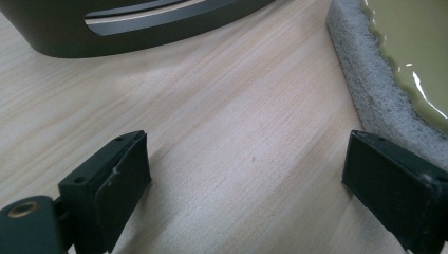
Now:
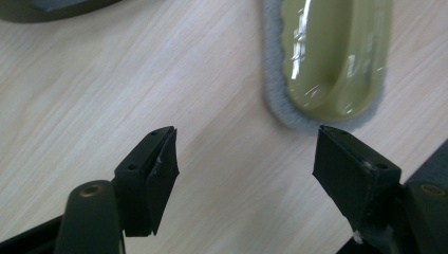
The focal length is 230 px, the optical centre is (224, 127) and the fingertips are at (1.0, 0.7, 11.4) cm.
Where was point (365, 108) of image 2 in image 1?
out of view
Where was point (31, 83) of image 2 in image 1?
[43, 114]
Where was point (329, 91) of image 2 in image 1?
out of view
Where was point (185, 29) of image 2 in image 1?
[246, 64]
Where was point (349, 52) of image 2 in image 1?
out of view
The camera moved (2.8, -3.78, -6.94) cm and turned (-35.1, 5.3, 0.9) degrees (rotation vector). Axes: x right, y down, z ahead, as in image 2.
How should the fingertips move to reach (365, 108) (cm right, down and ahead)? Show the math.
Match in image 1: out of view, so can't triangulate
Estimated depth ≈ 13.9 cm
Right of the camera = (x − centre x) × depth / focal length = (365 − 224) × 13.9 / 230 = 8.5 cm
Down from the camera = (y − centre y) × depth / focal length = (108 − 127) × 13.9 / 230 = -1.1 cm
Offset = (right, down, depth) − fingertips = (8.5, -1.1, 13.9) − (1.0, 0.7, 11.4) = (7.5, -1.8, 2.5) cm
Would the fingertips close on that exact spot? no
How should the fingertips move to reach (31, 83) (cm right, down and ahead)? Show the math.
Match in image 1: (43, 114)
Lens distortion: small
Without the rotation = (43, 114) rotated by (35.1, -5.3, -0.9) degrees = (-56, -61)
Shift in y = -61 − 83 = -144 px
Pixels from centre = -61 − 127 = -188 px
Depth = (focal length × move down − pixels from centre × move ahead) / shift = (230 × (-3.78) − (-188) × (-6.94)) / (-144) = (-869.4 − 1304.72) / (-144) = -2174.12 / (-144) = 15.1 cm
Right of the camera = (x − centre x) × depth / focal length = (31 − 224) × 15.1 / 230 = -12.7 cm
Down from the camera = (y − centre y) × depth / focal length = (83 − 127) × 15.1 / 230 = -2.9 cm
Offset = (right, down, depth) − fingertips = (-12.7, -2.9, 15.1) − (1.0, 0.7, 11.4) = (-13.7, -3.6, 3.7) cm
Would the fingertips close on that exact spot? no
